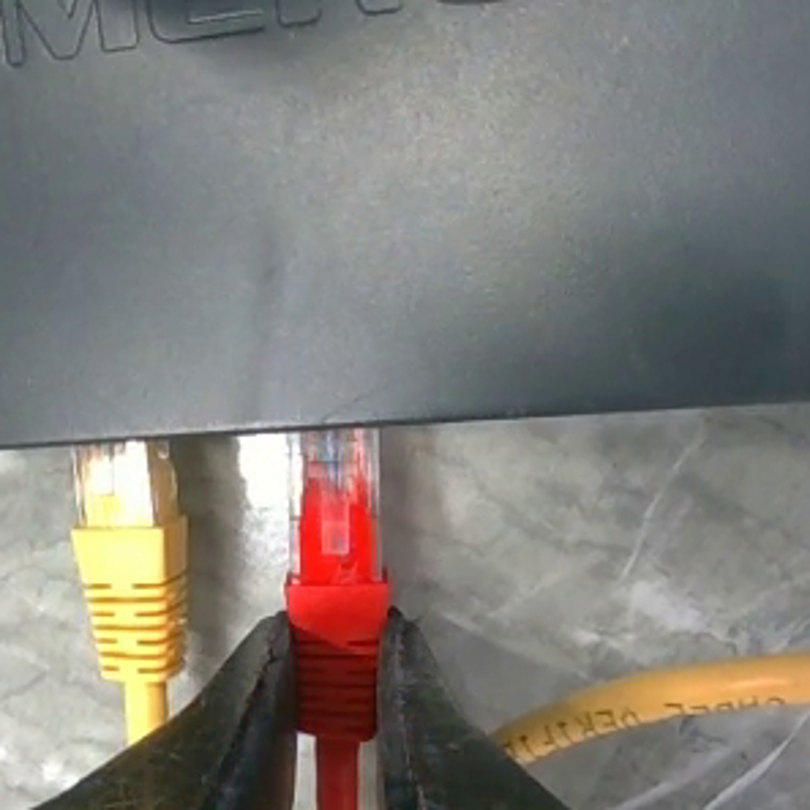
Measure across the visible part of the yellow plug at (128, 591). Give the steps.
Actual size ≈ 1.3 cm
Edge pixels: (85, 591), (186, 591)
Apparent size = 186 - 85 = 101 px
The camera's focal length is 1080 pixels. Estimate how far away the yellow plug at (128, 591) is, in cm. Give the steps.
Distance from the camera = focal length * actual size / apparent size = 1080 * 1.3 / 101 = 13.9 cm
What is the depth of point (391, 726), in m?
0.104
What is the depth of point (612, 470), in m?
0.145
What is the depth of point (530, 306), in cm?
11.7
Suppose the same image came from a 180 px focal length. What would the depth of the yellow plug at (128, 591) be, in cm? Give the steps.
Distance from the camera = focal length * actual size / apparent size = 180 * 1.3 / 101 = 2.3 cm
